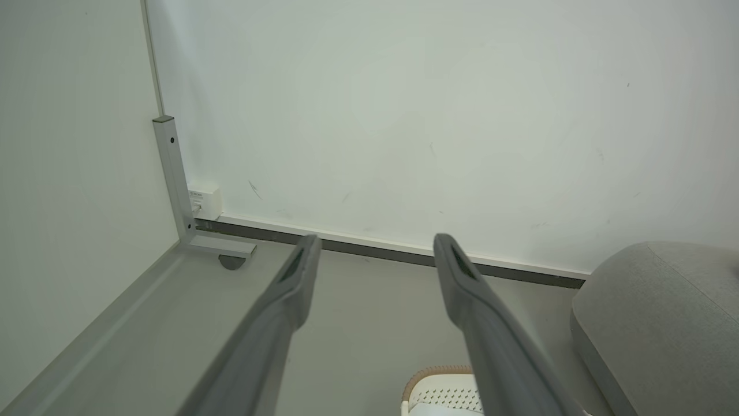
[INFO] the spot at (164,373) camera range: 50.4 cm
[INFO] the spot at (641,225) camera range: 77.4 cm
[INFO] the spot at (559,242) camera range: 82.5 cm
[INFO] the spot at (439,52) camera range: 59.7 cm
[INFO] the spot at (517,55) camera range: 59.0 cm
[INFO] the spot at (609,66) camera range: 58.5 cm
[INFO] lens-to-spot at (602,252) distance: 83.2 cm
